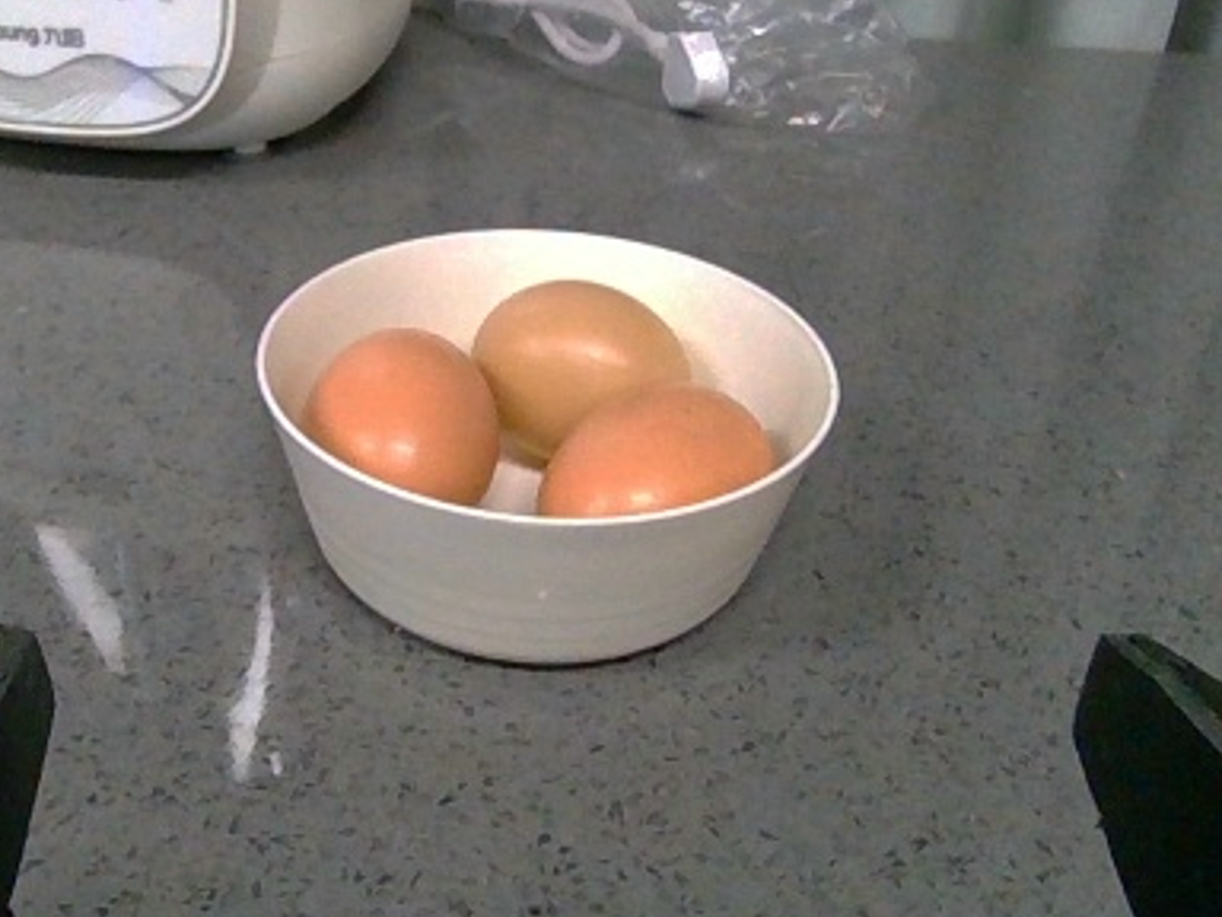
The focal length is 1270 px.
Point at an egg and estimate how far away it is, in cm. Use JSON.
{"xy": [396, 405], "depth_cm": 25.8}
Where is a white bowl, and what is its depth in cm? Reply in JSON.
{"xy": [494, 581], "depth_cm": 22.8}
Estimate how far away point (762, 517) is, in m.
0.233
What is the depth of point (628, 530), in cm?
21.6
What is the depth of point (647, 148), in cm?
50.2
